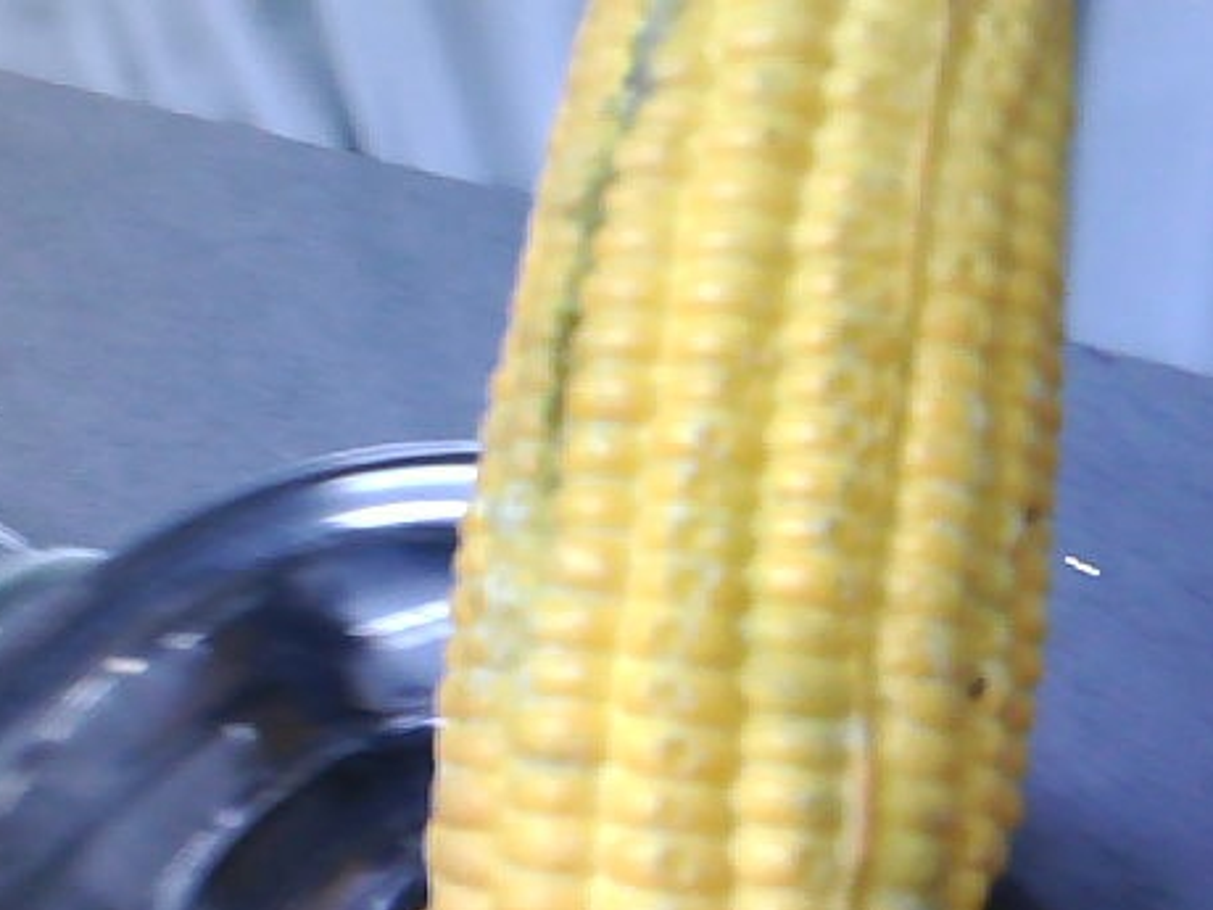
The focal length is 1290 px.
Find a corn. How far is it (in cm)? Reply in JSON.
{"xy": [737, 697], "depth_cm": 8.0}
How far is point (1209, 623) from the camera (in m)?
0.45
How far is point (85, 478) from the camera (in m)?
0.56
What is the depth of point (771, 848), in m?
0.08
